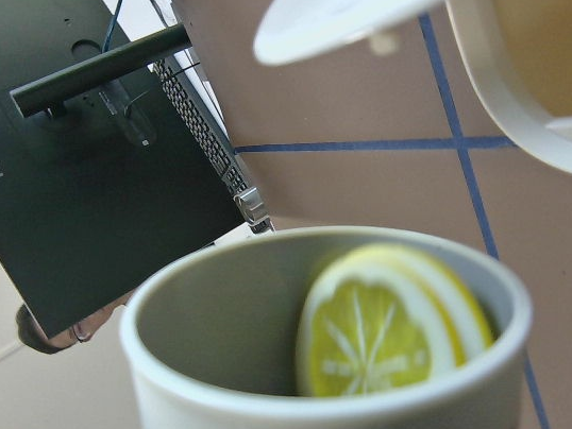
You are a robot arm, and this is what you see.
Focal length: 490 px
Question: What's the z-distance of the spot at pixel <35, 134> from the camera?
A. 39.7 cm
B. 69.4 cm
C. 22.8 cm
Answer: B

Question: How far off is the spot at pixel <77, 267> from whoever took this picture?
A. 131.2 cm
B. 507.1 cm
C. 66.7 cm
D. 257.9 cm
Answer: C

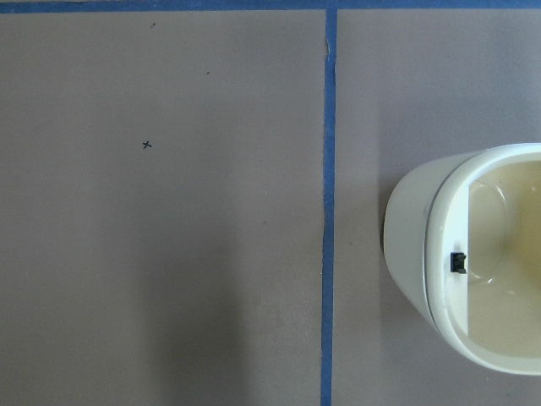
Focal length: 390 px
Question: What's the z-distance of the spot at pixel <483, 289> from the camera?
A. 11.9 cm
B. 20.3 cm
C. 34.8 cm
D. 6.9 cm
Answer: C

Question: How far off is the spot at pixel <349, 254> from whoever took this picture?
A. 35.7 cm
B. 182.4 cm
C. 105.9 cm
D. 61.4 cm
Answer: A

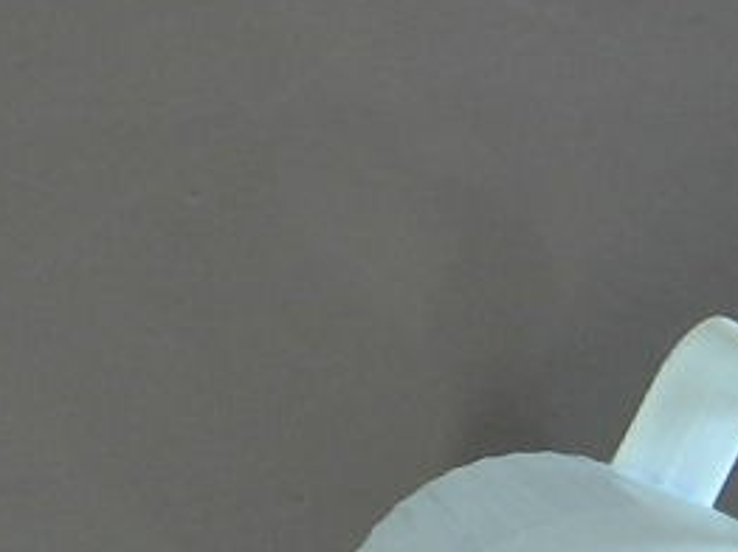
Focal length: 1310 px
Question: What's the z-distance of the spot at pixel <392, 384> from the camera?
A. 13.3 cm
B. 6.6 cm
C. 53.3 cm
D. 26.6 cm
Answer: D

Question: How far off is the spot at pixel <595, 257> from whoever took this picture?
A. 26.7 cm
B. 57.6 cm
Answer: A

